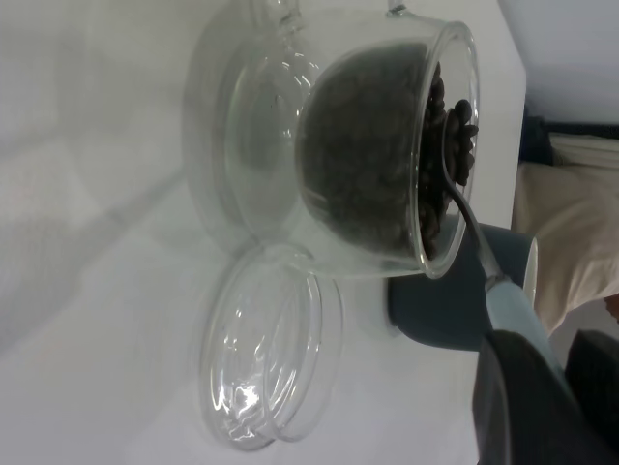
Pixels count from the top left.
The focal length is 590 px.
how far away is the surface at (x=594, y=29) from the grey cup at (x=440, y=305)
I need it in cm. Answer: About 55.1 cm
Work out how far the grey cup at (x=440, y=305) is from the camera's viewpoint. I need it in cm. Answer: About 39.8 cm
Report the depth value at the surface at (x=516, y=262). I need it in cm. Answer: About 38.9 cm
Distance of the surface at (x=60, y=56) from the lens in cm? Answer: About 16.1 cm
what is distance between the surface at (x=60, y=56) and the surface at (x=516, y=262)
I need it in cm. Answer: About 31.0 cm
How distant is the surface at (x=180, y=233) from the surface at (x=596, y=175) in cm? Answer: About 115.0 cm
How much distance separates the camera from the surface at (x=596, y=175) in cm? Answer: About 118.4 cm
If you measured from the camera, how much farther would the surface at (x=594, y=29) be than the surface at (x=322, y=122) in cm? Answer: About 55.7 cm
